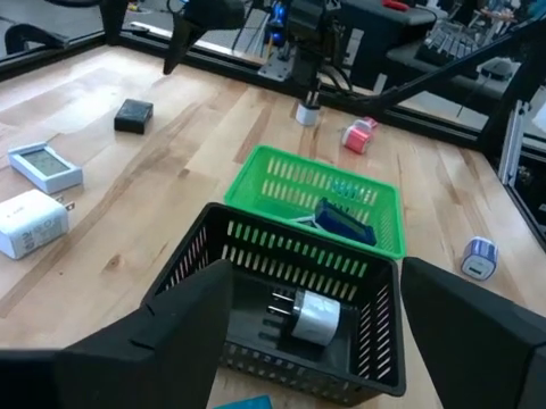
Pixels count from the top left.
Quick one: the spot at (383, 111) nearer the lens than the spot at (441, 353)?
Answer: no
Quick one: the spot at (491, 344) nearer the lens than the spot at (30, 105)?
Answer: yes
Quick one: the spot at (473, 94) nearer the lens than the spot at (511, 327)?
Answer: no
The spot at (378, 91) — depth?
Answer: Its depth is about 96.4cm.
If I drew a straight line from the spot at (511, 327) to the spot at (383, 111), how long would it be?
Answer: Around 64.8cm.
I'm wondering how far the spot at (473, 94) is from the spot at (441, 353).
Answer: Estimated: 92.1cm.
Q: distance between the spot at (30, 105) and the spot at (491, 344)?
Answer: The distance is about 52.6cm.
